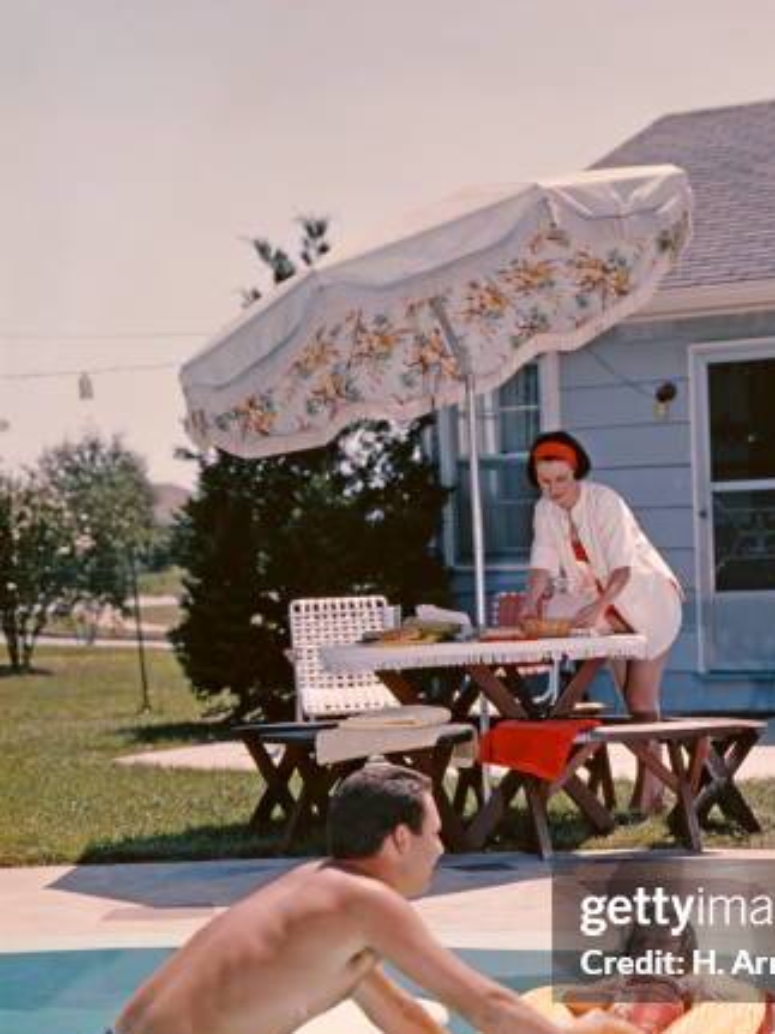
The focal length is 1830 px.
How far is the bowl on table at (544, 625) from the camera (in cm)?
647.7
